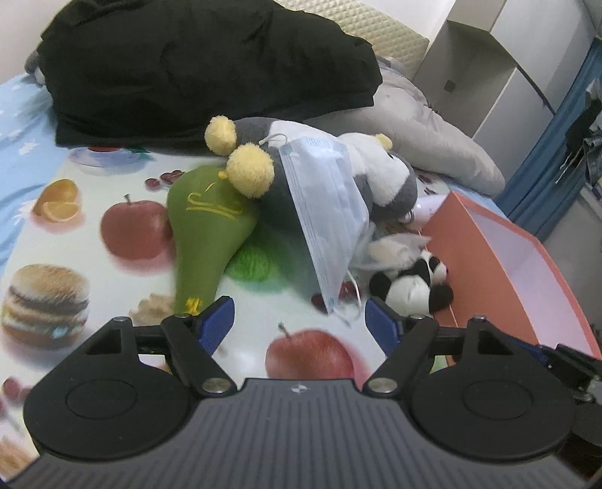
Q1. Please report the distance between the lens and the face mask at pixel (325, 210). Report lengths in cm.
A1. 25.7 cm

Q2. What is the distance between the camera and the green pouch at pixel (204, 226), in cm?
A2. 24.1 cm

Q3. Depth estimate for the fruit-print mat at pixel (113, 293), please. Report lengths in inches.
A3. 7.9 in

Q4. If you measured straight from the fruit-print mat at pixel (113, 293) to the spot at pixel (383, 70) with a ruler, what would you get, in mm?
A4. 1395 mm

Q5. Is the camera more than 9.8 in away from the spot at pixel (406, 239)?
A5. yes

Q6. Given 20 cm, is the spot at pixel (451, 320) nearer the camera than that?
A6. no

